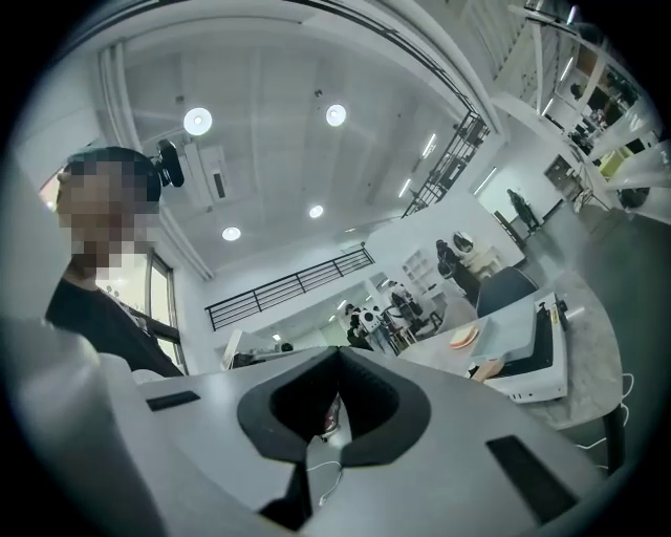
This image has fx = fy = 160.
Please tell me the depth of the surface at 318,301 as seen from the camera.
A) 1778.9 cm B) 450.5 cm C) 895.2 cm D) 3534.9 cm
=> B)
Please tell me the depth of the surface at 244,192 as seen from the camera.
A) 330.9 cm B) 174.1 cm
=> A)
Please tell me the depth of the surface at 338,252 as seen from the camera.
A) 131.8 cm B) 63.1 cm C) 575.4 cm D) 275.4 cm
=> C)
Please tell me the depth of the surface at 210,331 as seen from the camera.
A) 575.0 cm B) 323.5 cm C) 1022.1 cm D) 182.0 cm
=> B)
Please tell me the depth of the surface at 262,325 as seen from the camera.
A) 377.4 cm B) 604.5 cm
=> A)
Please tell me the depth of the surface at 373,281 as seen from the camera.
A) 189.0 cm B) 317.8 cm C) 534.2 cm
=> C)
